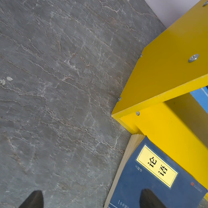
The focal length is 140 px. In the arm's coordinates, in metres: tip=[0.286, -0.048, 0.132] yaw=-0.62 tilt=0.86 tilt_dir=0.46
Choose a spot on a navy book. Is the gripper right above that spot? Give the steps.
Navy book: pixel (156, 186)
Going straight down, the gripper lands at: (46, 178)
Offset right in the image ≈ 0.192 m
Offset up in the image ≈ -0.021 m
Image right, in the arm's axes = (cos(yaw), sin(yaw)) = (cos(-0.62), sin(-0.62)) = (0.814, -0.581)
Image up, in the arm's axes = (-sin(yaw), cos(yaw)) = (0.581, 0.814)
Move = offset right × image right + offset up × image up = 0.192 × (0.814, -0.581) + (-0.021) × (0.581, 0.814) = (0.144, -0.129) m
Goal = tip + move = (0.286, -0.048) + (0.144, -0.129) = (0.430, -0.177) m
Length of the move = √(0.144² + (-0.129)²) = 0.193 m
Lined up (within 0.02 m)? 0.193 ≥ 0.02, so no
